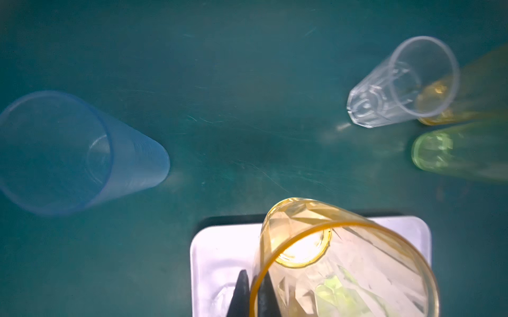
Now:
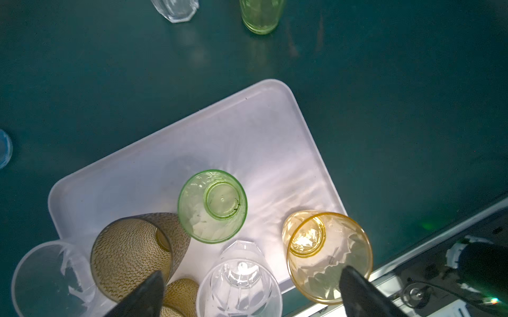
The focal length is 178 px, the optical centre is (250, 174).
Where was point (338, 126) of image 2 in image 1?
[442, 276]
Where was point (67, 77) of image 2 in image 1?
[243, 132]
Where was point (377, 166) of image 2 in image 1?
out of view
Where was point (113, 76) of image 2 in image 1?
[283, 150]
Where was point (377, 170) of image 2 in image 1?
out of view
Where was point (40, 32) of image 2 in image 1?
[234, 80]
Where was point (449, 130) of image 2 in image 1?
out of view
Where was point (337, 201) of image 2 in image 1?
out of view
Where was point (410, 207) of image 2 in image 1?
out of view
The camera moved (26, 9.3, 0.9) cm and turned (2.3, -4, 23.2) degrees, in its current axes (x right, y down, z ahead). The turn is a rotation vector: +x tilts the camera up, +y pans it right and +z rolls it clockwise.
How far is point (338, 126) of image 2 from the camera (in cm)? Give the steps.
In image 1: (442, 276)
Lens distortion: small, but non-square pixels can throw off triangulation
Estimated depth: about 26.8 cm
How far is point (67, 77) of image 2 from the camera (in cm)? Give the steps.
In image 1: (243, 132)
Lens distortion: small, but non-square pixels can throw off triangulation
Estimated depth: about 26.5 cm
